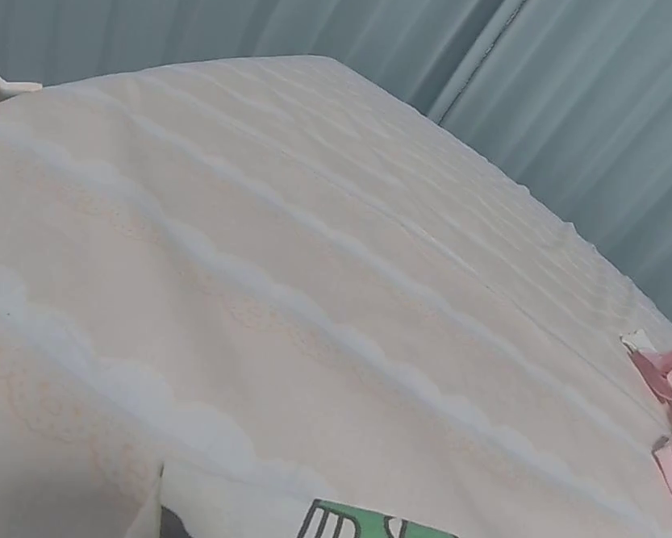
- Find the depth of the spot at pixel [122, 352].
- 11.8 centimetres.
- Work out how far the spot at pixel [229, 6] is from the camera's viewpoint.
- 98.1 centimetres.
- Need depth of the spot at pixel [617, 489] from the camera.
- 18.2 centimetres.
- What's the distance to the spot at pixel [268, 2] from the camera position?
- 96.6 centimetres.
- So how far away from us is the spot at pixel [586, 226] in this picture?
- 110.7 centimetres.
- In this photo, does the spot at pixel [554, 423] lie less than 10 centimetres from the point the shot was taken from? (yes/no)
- No.
